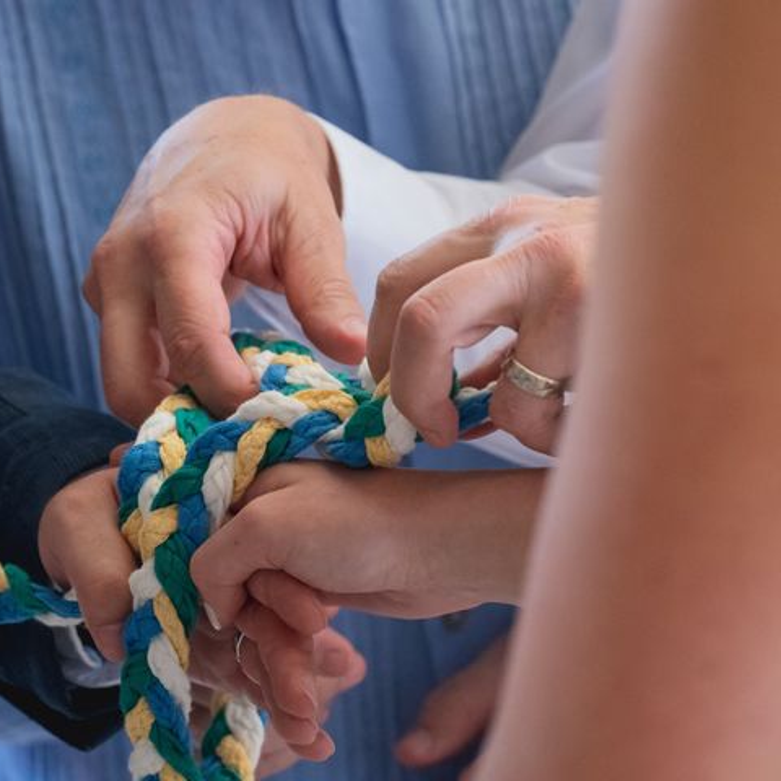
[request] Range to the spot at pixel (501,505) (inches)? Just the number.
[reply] 24.4
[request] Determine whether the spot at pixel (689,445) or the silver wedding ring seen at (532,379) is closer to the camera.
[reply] spot at pixel (689,445)
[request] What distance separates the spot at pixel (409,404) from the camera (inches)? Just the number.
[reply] 23.9
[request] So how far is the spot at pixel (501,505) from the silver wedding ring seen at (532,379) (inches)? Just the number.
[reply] 1.9
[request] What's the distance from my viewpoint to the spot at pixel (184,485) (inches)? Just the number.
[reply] 25.8
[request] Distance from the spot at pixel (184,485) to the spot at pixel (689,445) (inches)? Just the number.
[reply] 10.4
